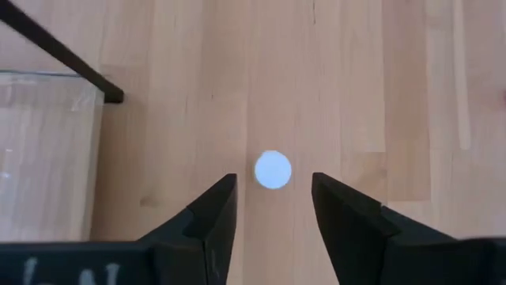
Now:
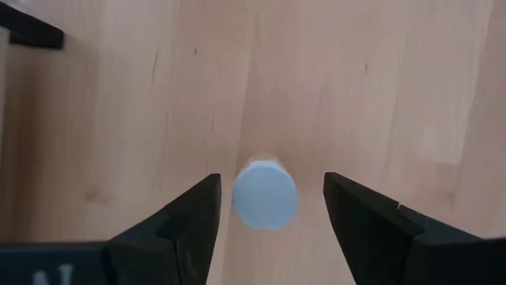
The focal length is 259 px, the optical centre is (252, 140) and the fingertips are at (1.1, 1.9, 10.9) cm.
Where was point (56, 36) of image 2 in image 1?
[120, 93]
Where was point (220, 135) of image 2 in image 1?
[233, 148]
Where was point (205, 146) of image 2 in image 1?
[224, 156]
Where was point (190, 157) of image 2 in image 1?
[214, 164]
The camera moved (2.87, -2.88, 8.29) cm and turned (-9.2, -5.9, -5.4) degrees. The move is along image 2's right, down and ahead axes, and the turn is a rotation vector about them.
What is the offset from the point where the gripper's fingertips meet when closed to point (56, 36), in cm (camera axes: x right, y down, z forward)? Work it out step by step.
Same point in image 1: (120, 93)
Lens distortion: small
With the camera's turn undone = (120, 93) rotated by (9.2, 5.9, 5.4) degrees = (154, 40)
Shift in x = 154 - 56 = 98 px
Pixels from centre = 154 - 252 = -98 px
Depth = (focal length · move right - pixels from centre · move ahead) / shift = (259 · 2.87 - (-98) · 8.29) / 98 = (743.33 - (-812.42)) / 98 = 1555.75 / 98 = 15.9 cm
Right of the camera ≈ -12.3 cm
Down from the camera ≈ -6.5 cm
From the fingertips = (right, down, depth) - fingertips = (-12.3, -6.5, 15.9) - (1.1, 1.9, 10.9) = (-13.4, -8.4, 5.0) cm
Between the fingers? no
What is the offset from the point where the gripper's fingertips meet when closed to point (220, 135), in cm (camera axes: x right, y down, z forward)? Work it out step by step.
Same point in image 1: (233, 148)
Lens distortion: small
With the camera's turn undone = (233, 148) rotated by (9.2, 5.9, 5.4) degrees = (261, 106)
Shift in x = 261 - 220 = 41 px
Pixels from centre = 261 - 252 = 9 px
Depth = (focal length · move right - pixels from centre · move ahead) / shift = (259 · 2.87 - 9 · 8.29) / 41 = (743.33 - 74.61) / 41 = 668.72 / 41 = 16.3 cm
Right of the camera = (x - centre x) · depth / focal length = (220 - 252) · 16.3 / 259 = -2.0 cm
Down from the camera = (y - centre y) · depth / focal length = (135 - 140) · 16.3 / 259 = -0.3 cm
From the fingertips = (right, down, depth) - fingertips = (-2.0, -0.3, 16.3) - (1.1, 1.9, 10.9) = (-3.1, -2.2, 5.4) cm
Between the fingers? no
